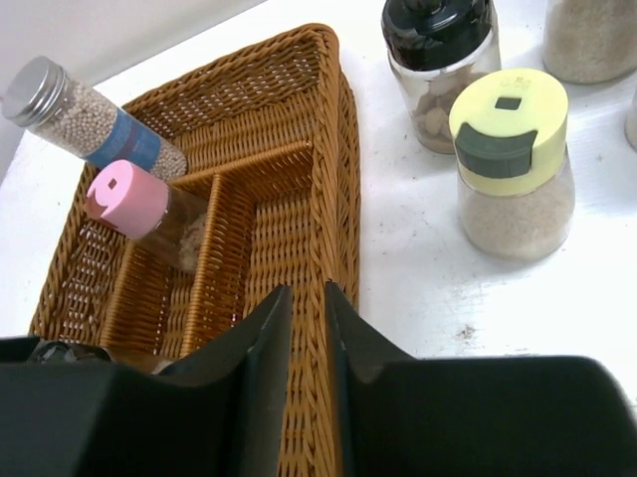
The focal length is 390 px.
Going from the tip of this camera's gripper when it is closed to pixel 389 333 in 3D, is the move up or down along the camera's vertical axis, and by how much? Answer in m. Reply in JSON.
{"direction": "down", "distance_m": 0.041}

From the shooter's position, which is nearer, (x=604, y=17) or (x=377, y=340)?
(x=377, y=340)

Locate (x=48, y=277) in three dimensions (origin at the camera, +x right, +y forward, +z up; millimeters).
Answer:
(-252, 358, -33)

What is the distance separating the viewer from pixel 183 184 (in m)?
0.32

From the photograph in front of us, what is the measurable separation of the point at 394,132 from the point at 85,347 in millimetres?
269

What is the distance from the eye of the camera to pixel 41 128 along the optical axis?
307 mm

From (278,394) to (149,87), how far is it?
55.2cm

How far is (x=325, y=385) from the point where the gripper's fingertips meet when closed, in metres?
0.08

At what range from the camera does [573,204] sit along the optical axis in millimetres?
214

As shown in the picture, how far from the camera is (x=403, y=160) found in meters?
0.31

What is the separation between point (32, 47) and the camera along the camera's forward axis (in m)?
0.60

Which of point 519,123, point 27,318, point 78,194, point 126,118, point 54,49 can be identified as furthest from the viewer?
point 54,49

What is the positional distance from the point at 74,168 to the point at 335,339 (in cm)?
60.0

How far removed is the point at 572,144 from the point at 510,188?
0.383 feet

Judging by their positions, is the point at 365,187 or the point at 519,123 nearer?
the point at 519,123

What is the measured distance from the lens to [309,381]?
0.673ft

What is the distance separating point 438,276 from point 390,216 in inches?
2.37

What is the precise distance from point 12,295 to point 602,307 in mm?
622

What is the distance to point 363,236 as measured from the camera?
0.30 meters

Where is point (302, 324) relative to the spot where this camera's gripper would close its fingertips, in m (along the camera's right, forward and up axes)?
(-0.008, 0.123, -0.038)

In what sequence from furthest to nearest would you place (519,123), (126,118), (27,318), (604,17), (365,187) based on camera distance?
(27,318) → (126,118) → (365,187) → (604,17) → (519,123)

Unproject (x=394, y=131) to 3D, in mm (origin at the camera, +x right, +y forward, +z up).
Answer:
(61, 321, 91)

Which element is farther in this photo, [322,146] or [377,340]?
[322,146]

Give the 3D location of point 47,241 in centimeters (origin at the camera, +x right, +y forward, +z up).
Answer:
(-36.0, 51.0, 0.0)

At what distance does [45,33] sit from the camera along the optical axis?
1.898 feet

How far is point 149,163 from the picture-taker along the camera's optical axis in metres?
0.38

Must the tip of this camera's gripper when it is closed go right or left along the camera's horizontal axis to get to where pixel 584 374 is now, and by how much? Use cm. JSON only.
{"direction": "right", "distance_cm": 2.8}
